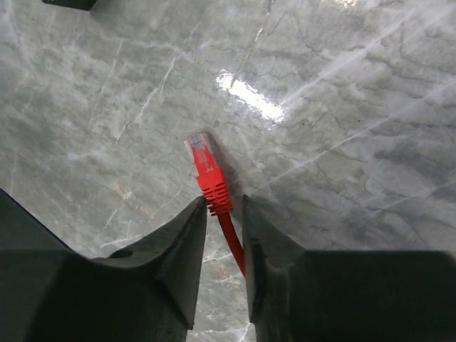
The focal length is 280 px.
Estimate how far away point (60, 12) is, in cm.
16.0
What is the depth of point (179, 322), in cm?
8.1
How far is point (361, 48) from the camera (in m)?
0.107
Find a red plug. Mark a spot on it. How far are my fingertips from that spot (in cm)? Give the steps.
Where the fingertips would meet: pixel (223, 204), depth ≈ 14.9 cm
Red plug: pixel (211, 178), depth ≈ 13.7 cm
Ahead = object depth - fingertip depth = 13.7 - 14.9 = -1.2 cm
Right of the fingertips ≈ -0.5 cm
Down from the fingertips ≈ -1.4 cm
Distance = √(ahead² + right² + down²) = √((-1.2)² + (-0.5)² + (-1.4)²) = 1.9 cm
